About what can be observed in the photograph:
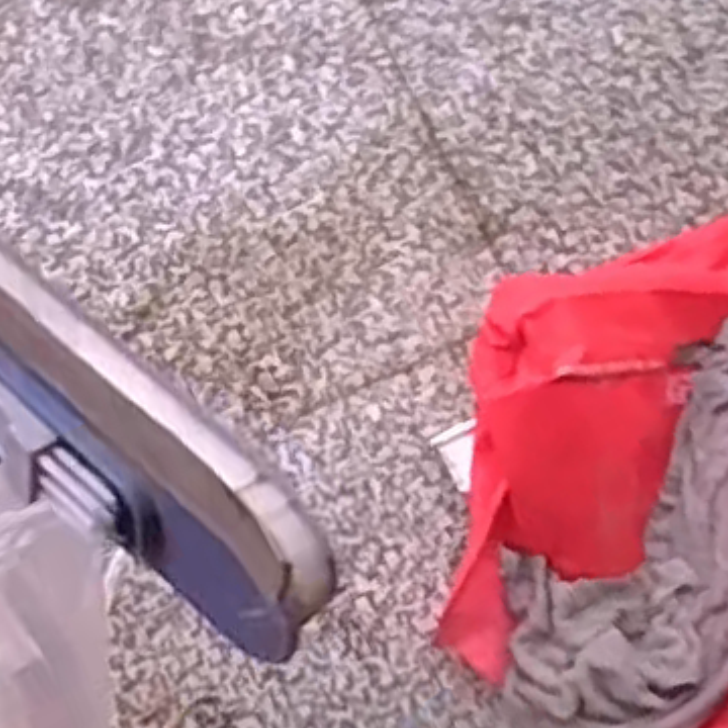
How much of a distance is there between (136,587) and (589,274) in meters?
0.505

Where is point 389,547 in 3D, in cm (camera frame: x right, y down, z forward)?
(2.1, 16.1, 110.4)

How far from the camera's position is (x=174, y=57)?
3.767 ft

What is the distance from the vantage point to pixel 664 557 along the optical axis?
3.657 ft

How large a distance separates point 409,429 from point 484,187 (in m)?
0.249

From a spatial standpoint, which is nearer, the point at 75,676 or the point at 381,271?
the point at 75,676

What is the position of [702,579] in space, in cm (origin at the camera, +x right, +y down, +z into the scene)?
(29.4, 18.3, 110.4)

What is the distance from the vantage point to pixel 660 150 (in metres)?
1.186

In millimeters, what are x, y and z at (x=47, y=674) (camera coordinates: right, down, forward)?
(-158, 152, 605)

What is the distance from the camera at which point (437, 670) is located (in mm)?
1088

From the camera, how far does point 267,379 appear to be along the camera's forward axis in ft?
3.666

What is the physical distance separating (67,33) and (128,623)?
0.567 meters

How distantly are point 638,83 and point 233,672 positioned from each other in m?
0.685

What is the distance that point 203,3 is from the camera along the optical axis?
1.160m

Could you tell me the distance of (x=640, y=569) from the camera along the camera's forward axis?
1104mm

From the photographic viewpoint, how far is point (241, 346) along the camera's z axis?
43.99 inches

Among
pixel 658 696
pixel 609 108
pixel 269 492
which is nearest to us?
pixel 269 492

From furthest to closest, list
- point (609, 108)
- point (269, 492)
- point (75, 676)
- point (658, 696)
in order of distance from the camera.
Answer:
point (609, 108) → point (658, 696) → point (75, 676) → point (269, 492)

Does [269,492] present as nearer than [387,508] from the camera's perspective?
Yes

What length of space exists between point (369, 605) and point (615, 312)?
33.9 cm

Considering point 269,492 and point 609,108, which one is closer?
point 269,492

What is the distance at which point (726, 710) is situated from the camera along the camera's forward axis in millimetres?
1058

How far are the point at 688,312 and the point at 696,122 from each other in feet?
0.775
